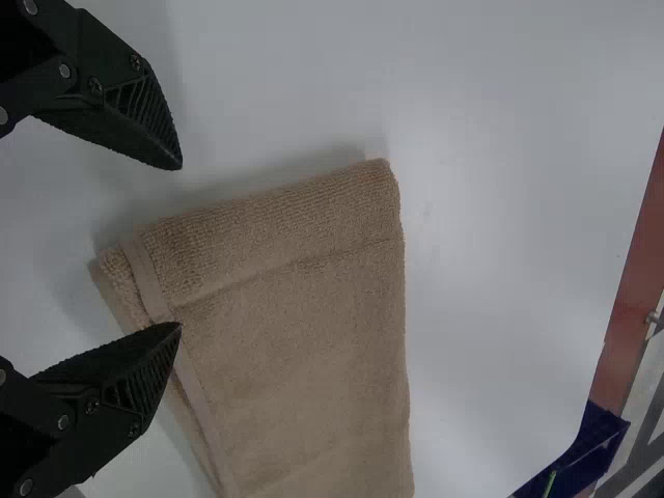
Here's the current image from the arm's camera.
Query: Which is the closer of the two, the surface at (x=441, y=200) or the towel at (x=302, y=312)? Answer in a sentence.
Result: That's the towel at (x=302, y=312).
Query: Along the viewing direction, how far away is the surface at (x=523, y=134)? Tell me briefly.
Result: Depth: 32.8cm.
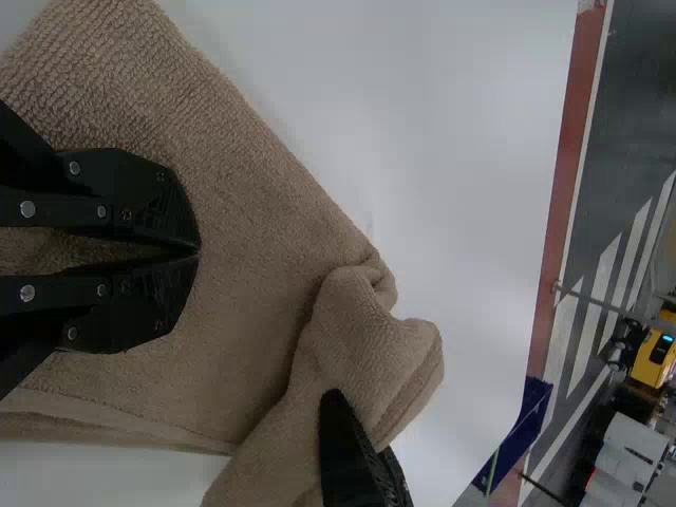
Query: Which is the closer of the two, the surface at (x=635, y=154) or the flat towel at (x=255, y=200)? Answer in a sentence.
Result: That's the flat towel at (x=255, y=200).
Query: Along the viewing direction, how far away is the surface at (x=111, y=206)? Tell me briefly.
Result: Depth: 14.6cm.
